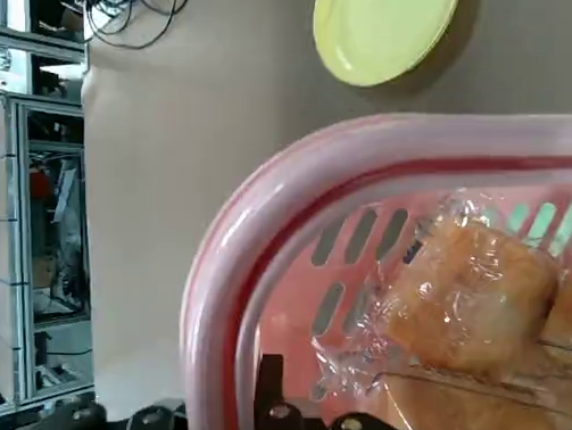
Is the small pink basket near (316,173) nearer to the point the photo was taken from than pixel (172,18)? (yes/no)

Yes.

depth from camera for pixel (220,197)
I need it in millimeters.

717 mm.

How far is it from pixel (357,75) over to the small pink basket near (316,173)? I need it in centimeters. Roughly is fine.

45 cm.

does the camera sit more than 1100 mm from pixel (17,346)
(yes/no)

Yes.

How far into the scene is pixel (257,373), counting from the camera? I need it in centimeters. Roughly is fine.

13 cm.

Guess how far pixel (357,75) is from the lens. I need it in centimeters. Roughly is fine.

50 cm.

